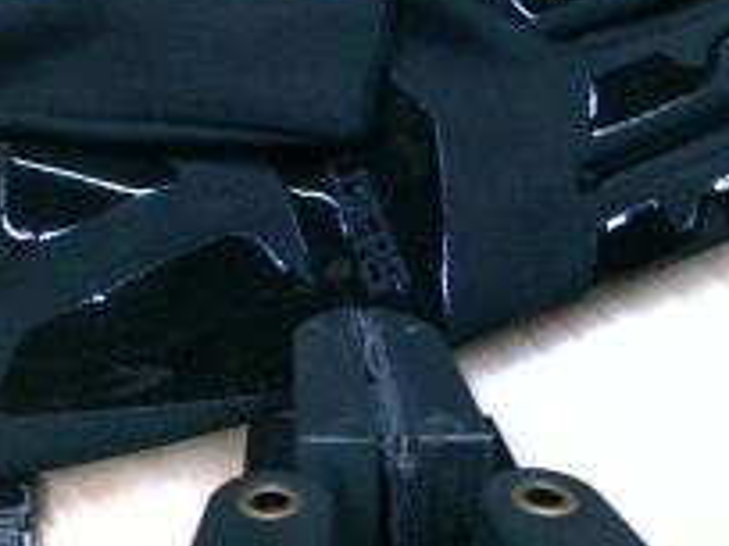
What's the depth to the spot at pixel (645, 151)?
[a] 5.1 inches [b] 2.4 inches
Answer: a
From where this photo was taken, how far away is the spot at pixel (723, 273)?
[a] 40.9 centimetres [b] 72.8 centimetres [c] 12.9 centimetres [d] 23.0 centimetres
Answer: c
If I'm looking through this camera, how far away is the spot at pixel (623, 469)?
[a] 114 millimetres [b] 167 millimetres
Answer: a
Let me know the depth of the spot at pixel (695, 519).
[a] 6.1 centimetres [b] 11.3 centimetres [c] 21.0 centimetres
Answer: b
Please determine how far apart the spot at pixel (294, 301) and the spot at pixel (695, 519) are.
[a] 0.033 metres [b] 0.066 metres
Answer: b
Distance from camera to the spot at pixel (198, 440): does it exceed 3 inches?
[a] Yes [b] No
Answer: a
